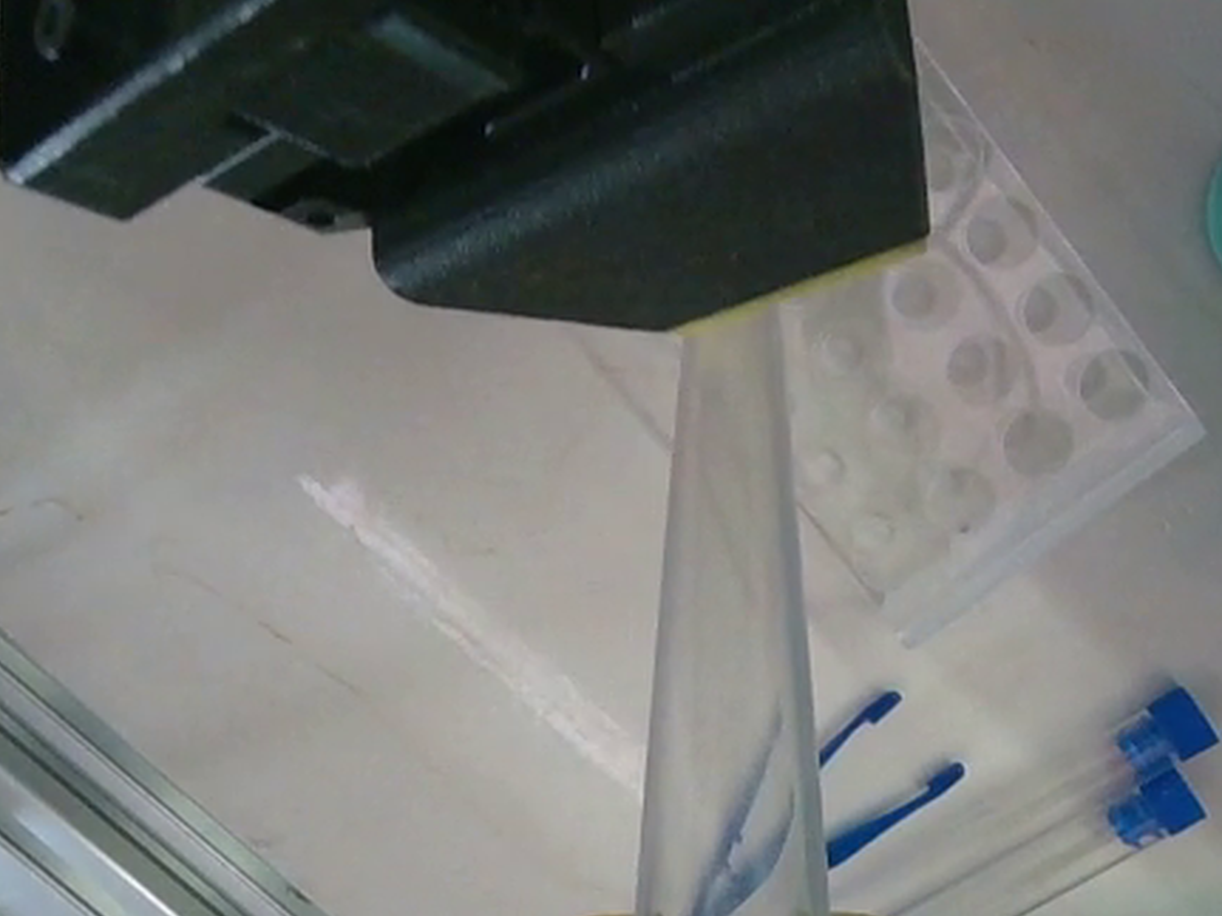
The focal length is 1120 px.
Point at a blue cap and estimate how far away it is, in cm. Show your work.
Position in the image: (1166, 803)
Edges: (1118, 832), (1192, 790)
Apparent size = sqrt((1192 - 1118)^2 + (832 - 790)^2) = 85 px
True size: about 2.0 cm
Distance = focal length * true size / apparent size = 1120 * 2.0 / 85 = 26.4 cm
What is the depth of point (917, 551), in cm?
26.7
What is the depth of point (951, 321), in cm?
25.2
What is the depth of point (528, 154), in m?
0.103
